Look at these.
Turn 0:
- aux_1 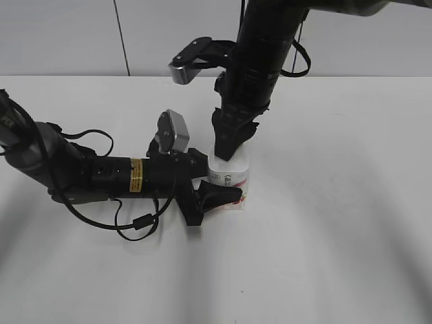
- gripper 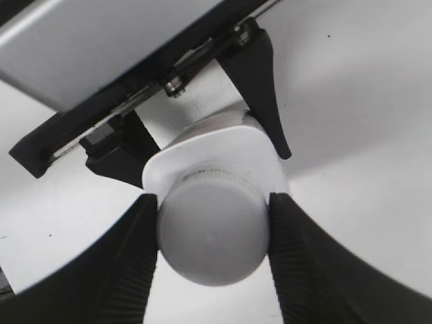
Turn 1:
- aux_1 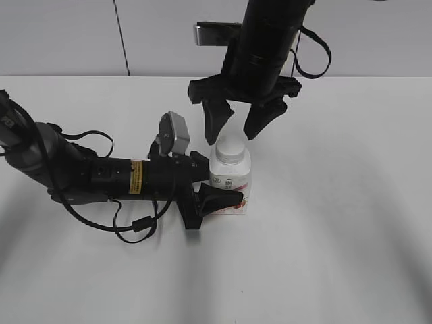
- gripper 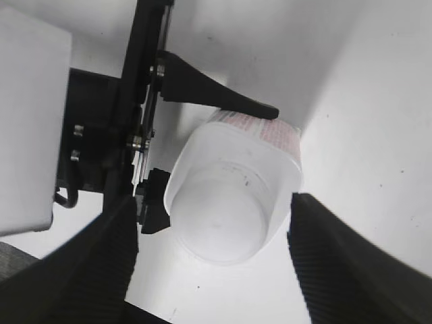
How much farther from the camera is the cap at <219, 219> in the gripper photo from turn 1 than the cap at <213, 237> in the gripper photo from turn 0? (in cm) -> 2.1
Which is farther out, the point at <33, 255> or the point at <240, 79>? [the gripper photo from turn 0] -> point at <33, 255>
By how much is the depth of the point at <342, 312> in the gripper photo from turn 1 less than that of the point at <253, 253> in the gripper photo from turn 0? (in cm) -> 2.0
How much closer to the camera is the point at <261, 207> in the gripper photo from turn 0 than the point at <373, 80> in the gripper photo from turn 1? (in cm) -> 10.9
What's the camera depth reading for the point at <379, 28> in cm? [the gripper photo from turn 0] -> 19.5
